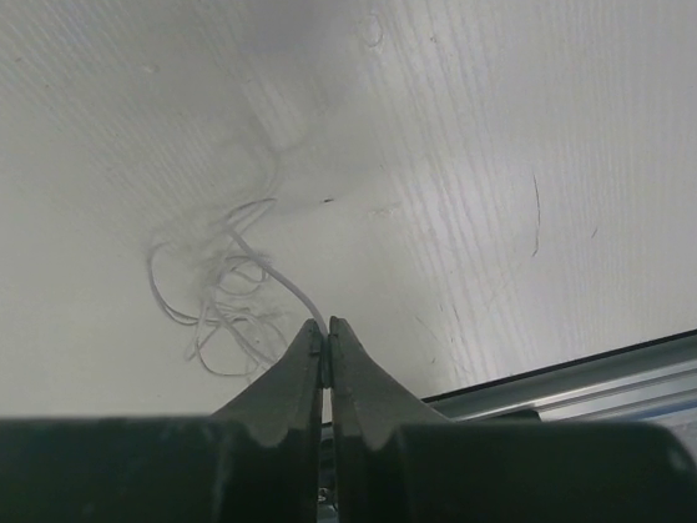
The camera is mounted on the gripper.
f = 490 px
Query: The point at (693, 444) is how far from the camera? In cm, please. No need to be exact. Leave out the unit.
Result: 41
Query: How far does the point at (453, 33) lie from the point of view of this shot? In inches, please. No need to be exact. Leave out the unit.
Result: 6
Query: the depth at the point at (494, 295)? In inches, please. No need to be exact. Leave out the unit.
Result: 10
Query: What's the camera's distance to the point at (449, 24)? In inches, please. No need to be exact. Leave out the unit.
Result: 6
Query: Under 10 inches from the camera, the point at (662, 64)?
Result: Yes.
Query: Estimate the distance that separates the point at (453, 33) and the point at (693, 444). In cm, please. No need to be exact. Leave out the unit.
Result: 42
